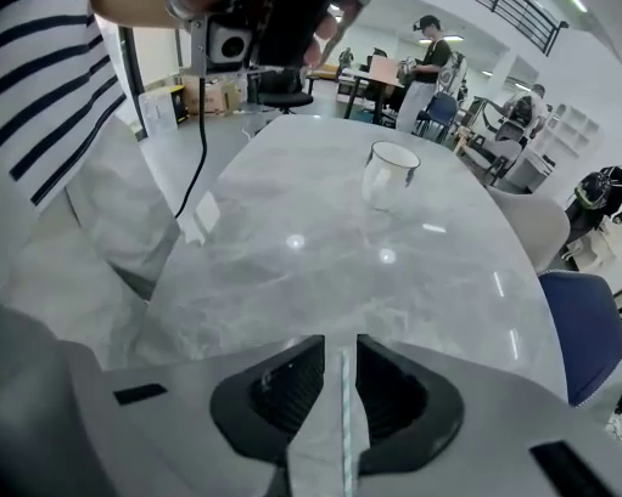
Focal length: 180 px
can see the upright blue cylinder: no
